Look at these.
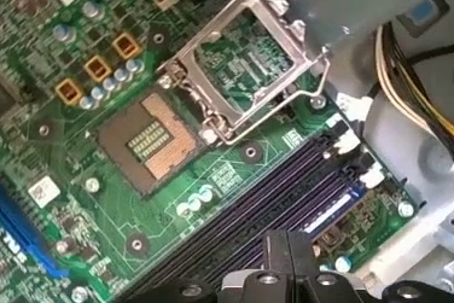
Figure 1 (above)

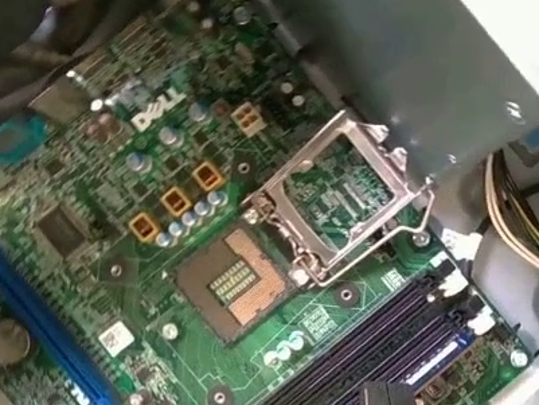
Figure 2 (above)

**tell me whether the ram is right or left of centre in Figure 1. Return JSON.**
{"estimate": "right"}

